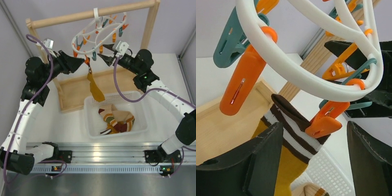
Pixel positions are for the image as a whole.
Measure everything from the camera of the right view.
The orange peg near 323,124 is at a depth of 16.2 centimetres.
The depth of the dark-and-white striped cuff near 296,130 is 18.6 centimetres.
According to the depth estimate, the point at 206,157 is 48.9 centimetres from the camera.
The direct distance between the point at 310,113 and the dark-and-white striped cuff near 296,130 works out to 61.4 centimetres.
